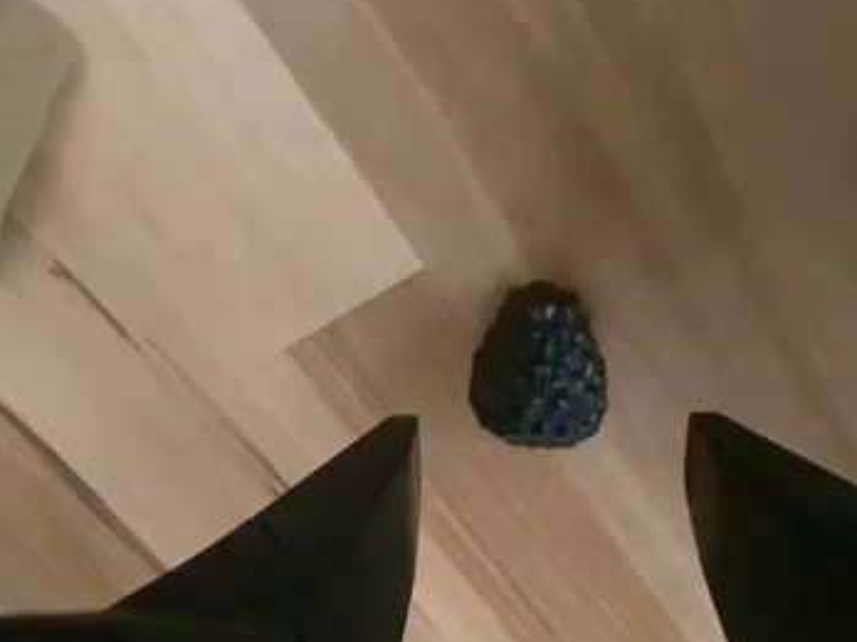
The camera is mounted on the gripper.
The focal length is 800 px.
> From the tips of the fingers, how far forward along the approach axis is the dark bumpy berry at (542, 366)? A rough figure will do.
Around 0.02m to go.
